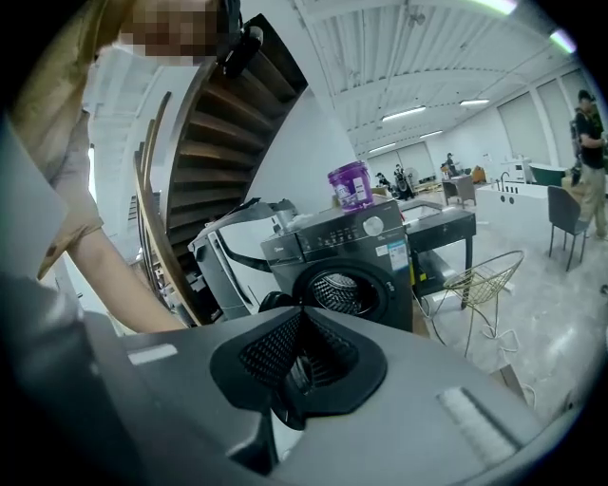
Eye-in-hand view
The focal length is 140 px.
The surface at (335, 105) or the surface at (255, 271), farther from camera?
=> The surface at (335, 105) is the more distant one.
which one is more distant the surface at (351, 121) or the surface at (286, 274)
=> Farther: the surface at (351, 121)
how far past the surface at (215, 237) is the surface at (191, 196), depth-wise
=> 1.5 ft.
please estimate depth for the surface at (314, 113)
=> About 5.1 ft.
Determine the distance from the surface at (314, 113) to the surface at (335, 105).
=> Roughly 2.6 ft.
